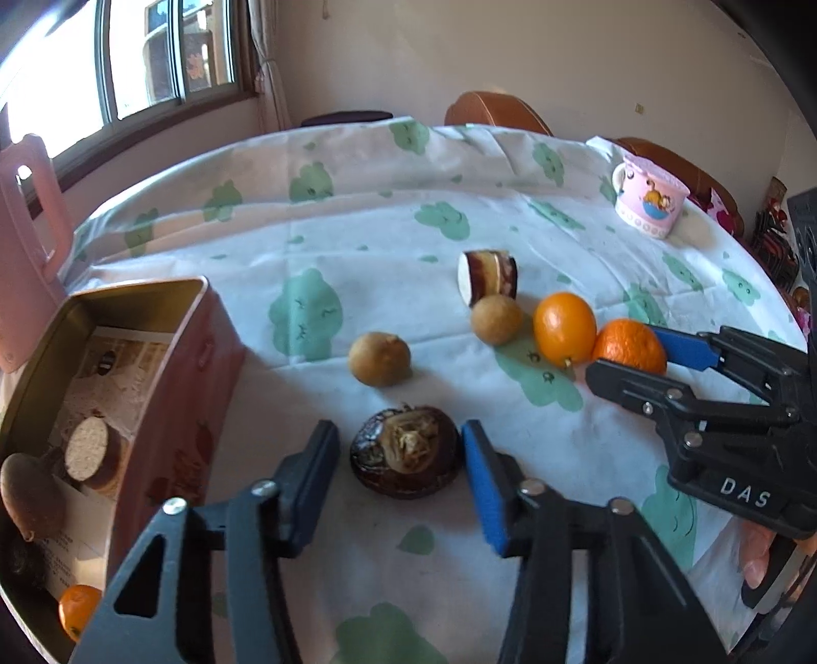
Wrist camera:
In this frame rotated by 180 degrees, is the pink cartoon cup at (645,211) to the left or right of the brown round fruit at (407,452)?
left
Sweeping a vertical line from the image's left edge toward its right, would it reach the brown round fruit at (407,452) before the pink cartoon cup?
yes
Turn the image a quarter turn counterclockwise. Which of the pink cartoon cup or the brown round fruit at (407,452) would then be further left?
the pink cartoon cup
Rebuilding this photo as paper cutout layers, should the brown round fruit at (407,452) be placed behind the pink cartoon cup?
no
